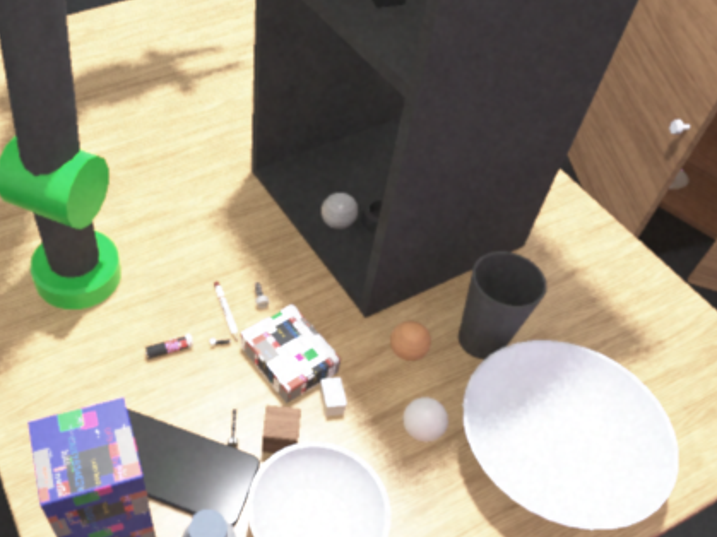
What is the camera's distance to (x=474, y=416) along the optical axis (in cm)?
76.2

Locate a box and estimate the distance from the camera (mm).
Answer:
[290,353], 777 mm

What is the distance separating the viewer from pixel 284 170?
0.972 m

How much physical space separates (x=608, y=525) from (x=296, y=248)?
438 mm

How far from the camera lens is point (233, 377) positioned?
2.565 feet

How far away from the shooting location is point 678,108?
161.2 centimetres

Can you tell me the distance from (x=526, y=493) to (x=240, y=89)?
673 millimetres

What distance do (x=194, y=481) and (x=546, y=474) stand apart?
33.9cm

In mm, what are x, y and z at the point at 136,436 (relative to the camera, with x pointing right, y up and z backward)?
(-218, -166, -714)

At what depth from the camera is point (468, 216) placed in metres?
0.817

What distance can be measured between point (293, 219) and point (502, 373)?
307mm

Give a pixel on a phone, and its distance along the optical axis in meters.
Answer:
(192, 469), 0.702 meters

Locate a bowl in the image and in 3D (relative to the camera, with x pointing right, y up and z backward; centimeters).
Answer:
[319,512], at (-3.8, -22.7, -69.9)

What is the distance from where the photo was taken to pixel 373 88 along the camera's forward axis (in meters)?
0.989

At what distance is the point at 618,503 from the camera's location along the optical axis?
73.3 centimetres

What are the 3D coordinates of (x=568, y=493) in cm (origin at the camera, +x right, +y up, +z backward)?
(19.5, -21.4, -74.9)

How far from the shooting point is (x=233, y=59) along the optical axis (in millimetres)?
1133
